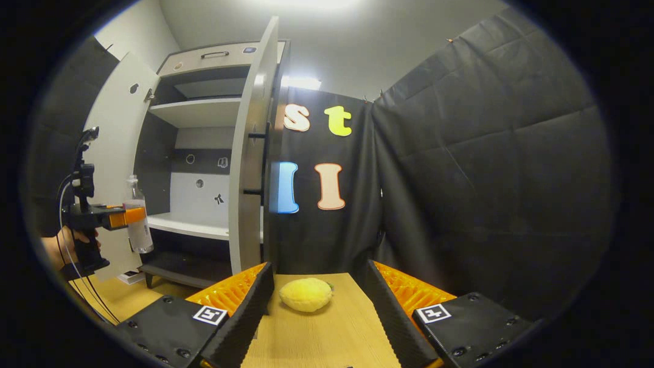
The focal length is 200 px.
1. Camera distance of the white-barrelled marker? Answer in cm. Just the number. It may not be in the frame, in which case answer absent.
absent
